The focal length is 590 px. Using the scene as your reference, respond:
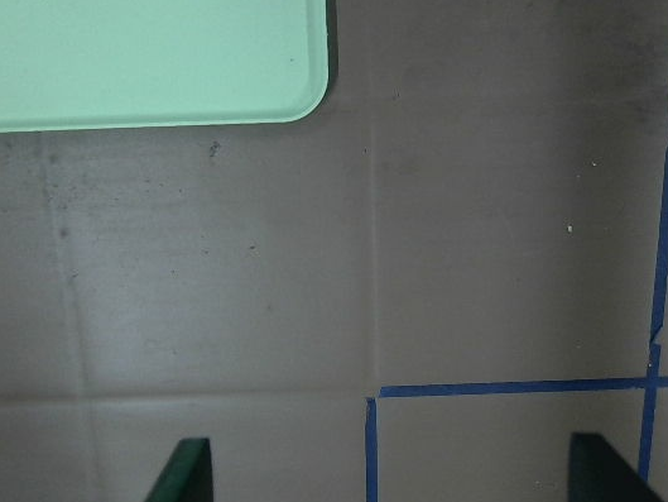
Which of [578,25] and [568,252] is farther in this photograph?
[568,252]

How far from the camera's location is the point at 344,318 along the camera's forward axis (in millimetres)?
486

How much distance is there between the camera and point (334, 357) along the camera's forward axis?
494 millimetres

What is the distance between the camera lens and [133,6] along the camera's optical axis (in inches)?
16.85

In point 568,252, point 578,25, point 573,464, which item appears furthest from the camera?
point 568,252

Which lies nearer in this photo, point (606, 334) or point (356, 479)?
point (606, 334)

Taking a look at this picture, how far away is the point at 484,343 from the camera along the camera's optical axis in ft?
1.61

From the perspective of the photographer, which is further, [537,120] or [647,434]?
[647,434]

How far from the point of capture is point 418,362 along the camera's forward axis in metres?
0.49

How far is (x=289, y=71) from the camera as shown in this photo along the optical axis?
1.438 feet

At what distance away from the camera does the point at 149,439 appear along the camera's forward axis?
0.52 meters

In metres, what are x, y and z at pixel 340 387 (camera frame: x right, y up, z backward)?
(0.005, -0.116, -0.500)

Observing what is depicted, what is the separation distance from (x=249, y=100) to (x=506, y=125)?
0.20m

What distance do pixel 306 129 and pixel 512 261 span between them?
195 millimetres

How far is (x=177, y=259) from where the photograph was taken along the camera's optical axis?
476mm

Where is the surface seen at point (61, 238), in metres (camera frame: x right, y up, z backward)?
(-0.218, 0.010, -0.474)

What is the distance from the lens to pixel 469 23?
42.9cm

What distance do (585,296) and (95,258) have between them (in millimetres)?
399

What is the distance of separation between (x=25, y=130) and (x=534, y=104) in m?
0.39

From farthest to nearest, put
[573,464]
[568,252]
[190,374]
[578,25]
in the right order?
[190,374] > [568,252] > [578,25] > [573,464]

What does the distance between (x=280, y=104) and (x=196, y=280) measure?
0.16 metres

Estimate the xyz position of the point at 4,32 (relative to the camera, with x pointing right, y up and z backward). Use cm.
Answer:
(-24.3, 16.1, -43.3)

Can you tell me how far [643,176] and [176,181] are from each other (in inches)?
14.40
